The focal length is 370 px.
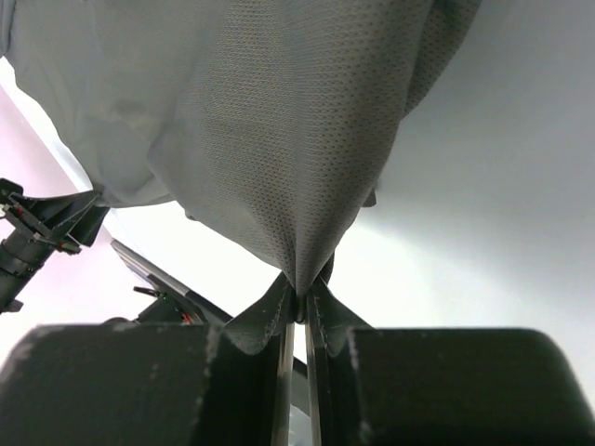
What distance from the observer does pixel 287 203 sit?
0.137 m

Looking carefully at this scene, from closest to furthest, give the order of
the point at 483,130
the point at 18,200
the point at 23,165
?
the point at 483,130, the point at 18,200, the point at 23,165

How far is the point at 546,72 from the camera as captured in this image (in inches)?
3.78

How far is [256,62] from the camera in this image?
13.1cm

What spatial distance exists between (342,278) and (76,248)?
47.5 centimetres

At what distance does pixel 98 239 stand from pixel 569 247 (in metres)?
0.867

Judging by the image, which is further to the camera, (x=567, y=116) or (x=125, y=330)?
(x=567, y=116)

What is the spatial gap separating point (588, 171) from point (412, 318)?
13.4 centimetres

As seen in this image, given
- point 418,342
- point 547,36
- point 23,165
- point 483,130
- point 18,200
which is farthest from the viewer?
point 23,165

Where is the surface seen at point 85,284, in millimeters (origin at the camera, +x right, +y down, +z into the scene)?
(-494, 135, 785)

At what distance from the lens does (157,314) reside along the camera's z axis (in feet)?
2.059

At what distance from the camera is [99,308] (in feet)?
2.680

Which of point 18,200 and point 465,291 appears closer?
point 465,291

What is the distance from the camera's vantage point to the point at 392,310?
0.224m

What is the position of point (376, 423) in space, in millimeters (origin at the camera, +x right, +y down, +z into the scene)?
(6, 17, 30)

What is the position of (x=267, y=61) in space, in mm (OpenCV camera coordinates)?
(-13, -60, 127)

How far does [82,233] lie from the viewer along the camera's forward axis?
1.758ft

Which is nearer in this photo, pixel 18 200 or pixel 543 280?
pixel 543 280

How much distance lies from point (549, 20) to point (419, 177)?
0.068 m

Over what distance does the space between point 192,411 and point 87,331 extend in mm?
15

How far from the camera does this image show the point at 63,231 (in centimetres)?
51.1

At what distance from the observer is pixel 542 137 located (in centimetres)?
10.6

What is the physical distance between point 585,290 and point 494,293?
3.6 cm
